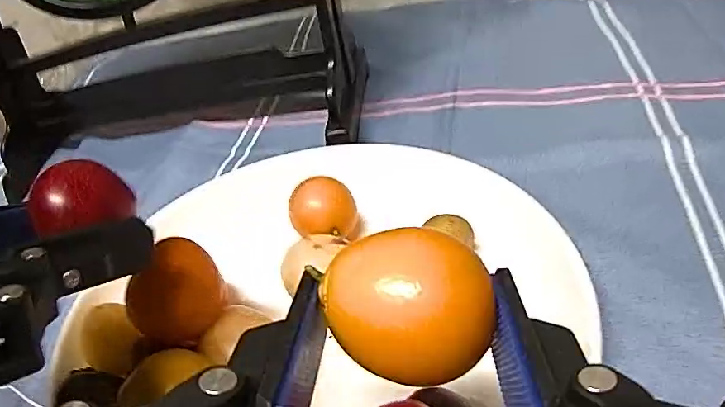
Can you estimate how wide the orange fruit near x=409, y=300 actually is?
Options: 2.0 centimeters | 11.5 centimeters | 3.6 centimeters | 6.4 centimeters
3.6 centimeters
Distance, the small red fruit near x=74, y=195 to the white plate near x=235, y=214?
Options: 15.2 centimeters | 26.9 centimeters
15.2 centimeters
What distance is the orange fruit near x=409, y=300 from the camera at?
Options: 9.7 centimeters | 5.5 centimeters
9.7 centimeters
